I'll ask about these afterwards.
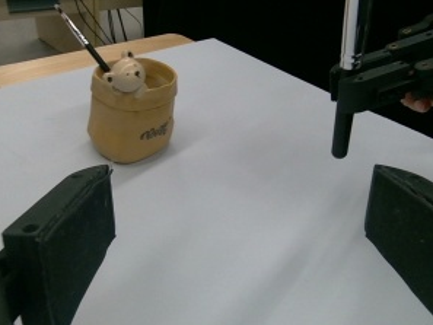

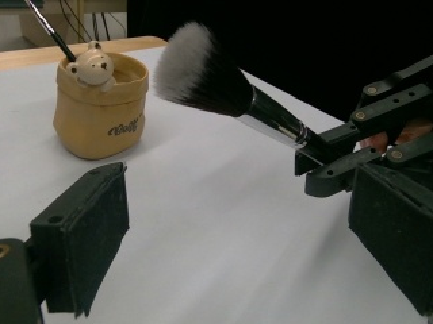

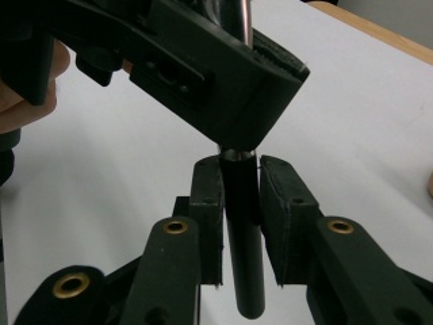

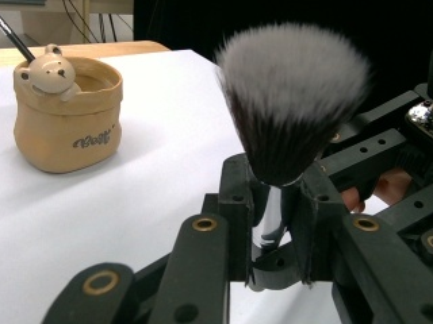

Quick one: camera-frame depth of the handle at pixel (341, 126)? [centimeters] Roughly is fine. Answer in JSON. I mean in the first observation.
{"answer_cm": 21}
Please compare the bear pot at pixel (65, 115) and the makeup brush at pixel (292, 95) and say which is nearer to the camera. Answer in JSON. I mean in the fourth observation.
{"answer": "makeup brush"}
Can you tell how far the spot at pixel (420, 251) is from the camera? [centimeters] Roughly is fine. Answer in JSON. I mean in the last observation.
{"answer_cm": 10}
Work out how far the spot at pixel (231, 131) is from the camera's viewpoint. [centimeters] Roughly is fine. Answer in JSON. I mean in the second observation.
{"answer_cm": 38}
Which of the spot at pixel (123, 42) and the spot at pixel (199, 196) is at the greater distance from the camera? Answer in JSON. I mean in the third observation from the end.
{"answer": "spot at pixel (123, 42)"}
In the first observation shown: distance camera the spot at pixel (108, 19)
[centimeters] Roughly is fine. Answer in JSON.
{"answer_cm": 168}
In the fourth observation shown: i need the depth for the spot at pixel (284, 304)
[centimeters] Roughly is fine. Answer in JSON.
{"answer_cm": 22}
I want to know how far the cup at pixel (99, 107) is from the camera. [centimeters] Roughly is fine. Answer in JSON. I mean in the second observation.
{"answer_cm": 24}
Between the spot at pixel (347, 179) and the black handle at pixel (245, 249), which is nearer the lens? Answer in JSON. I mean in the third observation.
{"answer": "black handle at pixel (245, 249)"}
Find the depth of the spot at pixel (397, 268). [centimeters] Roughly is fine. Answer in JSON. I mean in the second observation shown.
{"answer_cm": 8}
